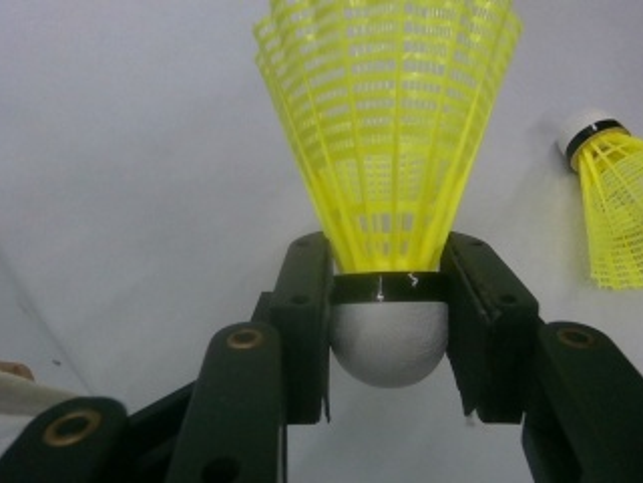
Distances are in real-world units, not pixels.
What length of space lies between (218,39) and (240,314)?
13.9 cm

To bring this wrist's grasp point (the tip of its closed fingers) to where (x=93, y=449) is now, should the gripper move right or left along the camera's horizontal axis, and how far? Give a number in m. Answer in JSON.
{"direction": "left", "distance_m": 0.044}

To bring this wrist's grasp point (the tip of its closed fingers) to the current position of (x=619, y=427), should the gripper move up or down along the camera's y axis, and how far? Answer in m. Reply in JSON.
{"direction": "down", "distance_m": 0.016}

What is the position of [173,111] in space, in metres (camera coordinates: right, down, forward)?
(-0.065, -0.057, 0.194)

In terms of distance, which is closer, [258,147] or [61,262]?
[61,262]

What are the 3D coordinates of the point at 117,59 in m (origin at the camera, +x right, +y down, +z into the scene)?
(-0.093, -0.084, 0.203)

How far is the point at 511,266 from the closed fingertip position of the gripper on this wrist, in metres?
0.094

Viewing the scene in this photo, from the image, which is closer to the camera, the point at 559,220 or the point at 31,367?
the point at 31,367

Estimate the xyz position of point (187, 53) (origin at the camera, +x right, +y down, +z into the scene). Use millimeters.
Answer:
(-63, -90, 209)

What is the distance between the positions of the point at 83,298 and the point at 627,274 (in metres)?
0.217

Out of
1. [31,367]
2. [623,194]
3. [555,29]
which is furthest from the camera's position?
[555,29]

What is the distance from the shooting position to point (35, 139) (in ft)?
0.594

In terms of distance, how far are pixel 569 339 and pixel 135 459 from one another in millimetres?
69

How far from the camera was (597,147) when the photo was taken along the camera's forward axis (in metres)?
0.181

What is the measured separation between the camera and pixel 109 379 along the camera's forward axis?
0.146 m

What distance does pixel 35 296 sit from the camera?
0.508 feet

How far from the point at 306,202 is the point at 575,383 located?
5.32 inches

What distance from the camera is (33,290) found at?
6.12 inches

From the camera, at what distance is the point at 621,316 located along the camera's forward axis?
0.576ft

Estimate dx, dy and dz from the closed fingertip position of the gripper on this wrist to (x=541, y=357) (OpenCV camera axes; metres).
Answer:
(0.019, 0.012, -0.044)

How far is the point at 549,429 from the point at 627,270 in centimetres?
14.9

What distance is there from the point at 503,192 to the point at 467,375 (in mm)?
137

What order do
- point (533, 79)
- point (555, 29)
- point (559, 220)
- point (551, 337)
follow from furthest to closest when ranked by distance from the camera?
1. point (555, 29)
2. point (533, 79)
3. point (559, 220)
4. point (551, 337)

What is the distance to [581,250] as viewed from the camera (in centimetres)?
18.7

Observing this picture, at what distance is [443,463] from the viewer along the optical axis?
0.145 m

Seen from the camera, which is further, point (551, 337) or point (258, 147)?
point (258, 147)

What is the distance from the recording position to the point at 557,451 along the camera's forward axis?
0.065 meters
